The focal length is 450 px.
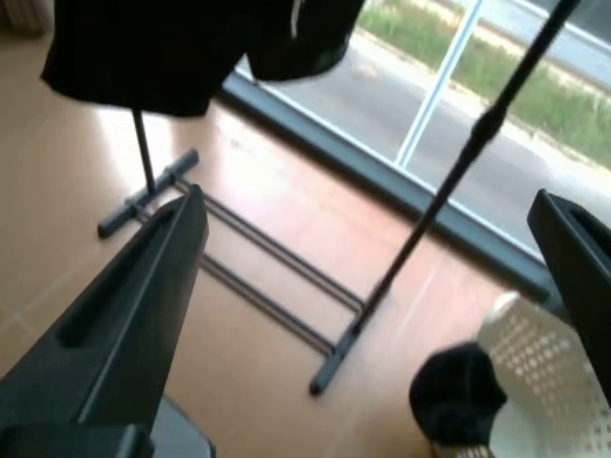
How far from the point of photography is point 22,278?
46.35 inches

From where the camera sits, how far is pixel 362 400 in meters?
1.113

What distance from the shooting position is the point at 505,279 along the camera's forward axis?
1.387 m

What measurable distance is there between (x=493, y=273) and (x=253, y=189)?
80.4cm

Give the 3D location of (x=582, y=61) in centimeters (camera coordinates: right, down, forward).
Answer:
(68.1, -41.3, 103.2)

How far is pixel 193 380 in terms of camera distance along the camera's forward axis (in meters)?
1.082

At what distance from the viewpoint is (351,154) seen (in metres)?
1.499

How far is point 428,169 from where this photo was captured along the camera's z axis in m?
1.496

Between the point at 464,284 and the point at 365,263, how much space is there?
31.6 cm

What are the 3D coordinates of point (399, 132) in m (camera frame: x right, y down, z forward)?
(0.325, -0.331, 1.501)

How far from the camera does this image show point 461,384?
2.921 feet

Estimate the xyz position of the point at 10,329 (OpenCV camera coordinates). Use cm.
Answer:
(-71.1, 24.3, 110.7)

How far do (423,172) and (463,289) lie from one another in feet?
1.422

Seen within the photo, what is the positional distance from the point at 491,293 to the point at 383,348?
0.411 metres

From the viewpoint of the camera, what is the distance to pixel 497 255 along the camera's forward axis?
54.14 inches

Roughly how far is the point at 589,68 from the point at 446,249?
0.631m

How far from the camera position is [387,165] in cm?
150.1

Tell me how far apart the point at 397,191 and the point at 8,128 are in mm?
1224
